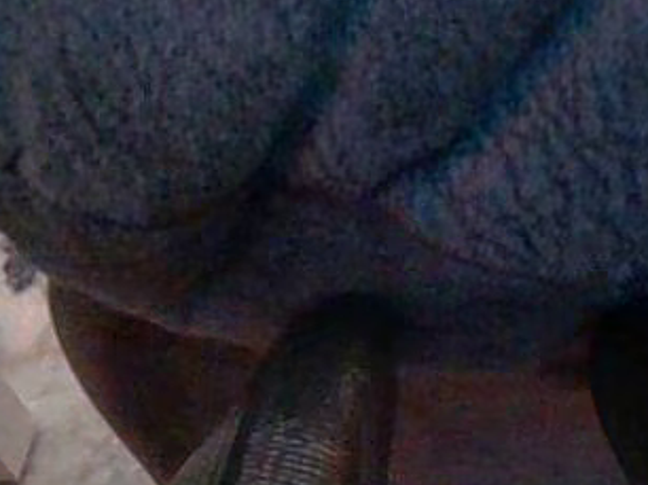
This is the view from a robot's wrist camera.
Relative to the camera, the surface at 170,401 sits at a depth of 18.3 centimetres.
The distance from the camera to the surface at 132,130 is 7.3 centimetres.
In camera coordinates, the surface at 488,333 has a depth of 9.8 centimetres.
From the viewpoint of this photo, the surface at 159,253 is 8.7 centimetres away.
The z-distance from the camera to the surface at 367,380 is 8.4 centimetres.
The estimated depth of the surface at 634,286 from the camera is 8.0 centimetres.
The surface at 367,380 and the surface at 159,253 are 2.4 centimetres apart.
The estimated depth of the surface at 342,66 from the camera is 7.1 centimetres.
